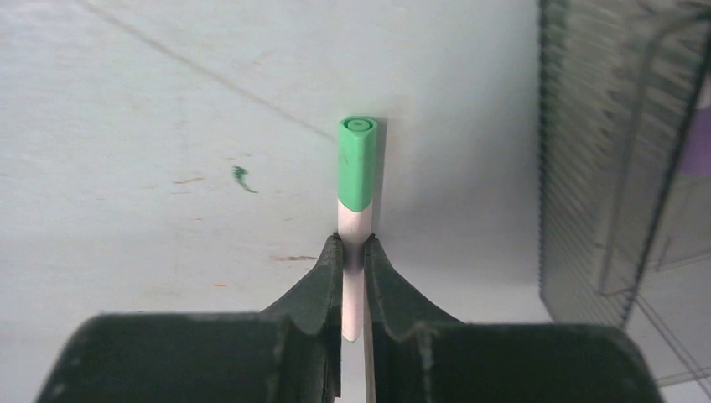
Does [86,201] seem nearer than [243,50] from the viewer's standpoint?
No

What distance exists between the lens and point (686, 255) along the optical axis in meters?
0.165

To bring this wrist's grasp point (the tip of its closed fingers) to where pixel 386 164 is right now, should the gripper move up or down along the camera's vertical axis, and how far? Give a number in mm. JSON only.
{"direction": "up", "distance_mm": 30}

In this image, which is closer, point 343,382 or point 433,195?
point 343,382

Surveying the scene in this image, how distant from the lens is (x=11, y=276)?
149 millimetres

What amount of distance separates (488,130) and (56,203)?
15.3 cm

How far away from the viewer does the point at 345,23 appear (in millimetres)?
96

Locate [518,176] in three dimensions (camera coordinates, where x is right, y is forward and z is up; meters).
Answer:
(0.060, 0.136, 0.009)

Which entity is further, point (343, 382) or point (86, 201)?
point (86, 201)

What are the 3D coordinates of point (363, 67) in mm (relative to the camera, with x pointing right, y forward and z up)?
(1, 105, 39)

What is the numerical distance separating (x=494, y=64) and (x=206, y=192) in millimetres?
104

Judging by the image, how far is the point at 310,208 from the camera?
138mm

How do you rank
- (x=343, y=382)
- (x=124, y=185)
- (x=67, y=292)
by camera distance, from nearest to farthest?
(x=343, y=382) < (x=124, y=185) < (x=67, y=292)

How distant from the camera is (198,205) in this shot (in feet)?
0.434

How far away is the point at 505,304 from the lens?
0.194 metres

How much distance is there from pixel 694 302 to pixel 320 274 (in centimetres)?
20.4

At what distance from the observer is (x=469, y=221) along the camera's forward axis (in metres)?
0.150

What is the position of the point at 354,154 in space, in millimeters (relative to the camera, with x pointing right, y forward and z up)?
(-1, 113, 15)

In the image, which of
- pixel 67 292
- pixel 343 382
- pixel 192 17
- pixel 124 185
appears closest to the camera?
pixel 343 382

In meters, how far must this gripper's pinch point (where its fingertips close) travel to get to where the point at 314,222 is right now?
0.019

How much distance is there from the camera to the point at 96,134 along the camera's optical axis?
11.1cm

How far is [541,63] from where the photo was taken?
0.353ft

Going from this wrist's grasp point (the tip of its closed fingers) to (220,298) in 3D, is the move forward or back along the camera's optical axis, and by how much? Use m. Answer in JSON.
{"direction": "forward", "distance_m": 0.021}

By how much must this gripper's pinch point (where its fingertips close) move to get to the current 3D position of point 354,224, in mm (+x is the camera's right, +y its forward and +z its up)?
(0, -17, 9)

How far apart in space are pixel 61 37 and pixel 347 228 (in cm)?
9.9

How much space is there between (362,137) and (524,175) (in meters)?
0.068
